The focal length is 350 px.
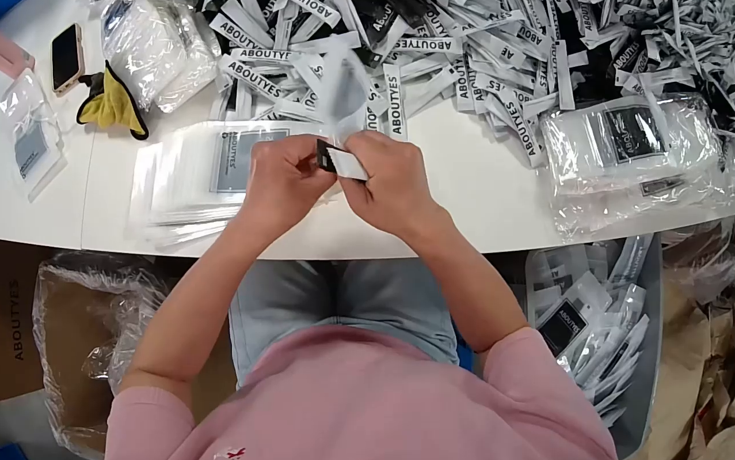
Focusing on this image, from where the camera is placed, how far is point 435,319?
0.57 m

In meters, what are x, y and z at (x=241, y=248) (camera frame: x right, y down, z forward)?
(-0.111, 0.018, 0.302)

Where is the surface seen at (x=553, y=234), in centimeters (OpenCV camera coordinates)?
(28.1, 1.5, 47.7)

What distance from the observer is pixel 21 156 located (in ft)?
1.31

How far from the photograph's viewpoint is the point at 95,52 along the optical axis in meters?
0.47

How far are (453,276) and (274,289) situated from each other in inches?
12.99

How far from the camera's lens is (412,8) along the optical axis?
0.44 metres

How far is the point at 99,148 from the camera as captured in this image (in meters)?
0.43

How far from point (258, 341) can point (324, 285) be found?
15.2 centimetres

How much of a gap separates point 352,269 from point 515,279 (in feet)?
1.00

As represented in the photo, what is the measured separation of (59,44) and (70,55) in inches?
2.22

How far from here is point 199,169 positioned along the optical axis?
42.8 cm

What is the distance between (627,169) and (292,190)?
47.0cm

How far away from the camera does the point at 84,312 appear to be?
2.118 ft

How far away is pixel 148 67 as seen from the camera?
0.39m

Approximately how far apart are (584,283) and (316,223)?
562mm

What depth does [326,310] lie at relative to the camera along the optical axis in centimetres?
59.9

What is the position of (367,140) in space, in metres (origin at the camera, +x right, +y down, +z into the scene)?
(0.001, -0.077, 0.300)
